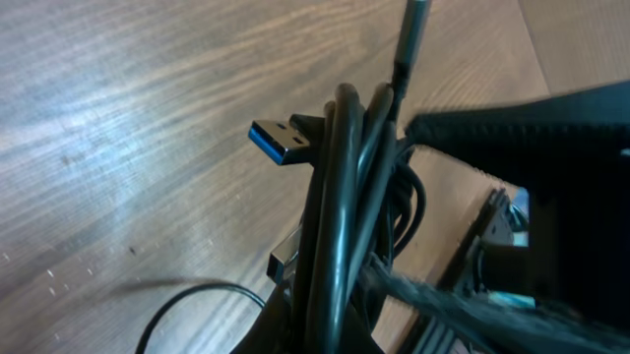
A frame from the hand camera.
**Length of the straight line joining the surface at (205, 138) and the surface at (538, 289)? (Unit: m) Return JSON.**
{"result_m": 0.235}

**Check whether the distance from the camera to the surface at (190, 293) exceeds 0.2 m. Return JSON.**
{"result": true}

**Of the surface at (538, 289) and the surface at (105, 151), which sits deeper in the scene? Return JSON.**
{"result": "surface at (105, 151)"}

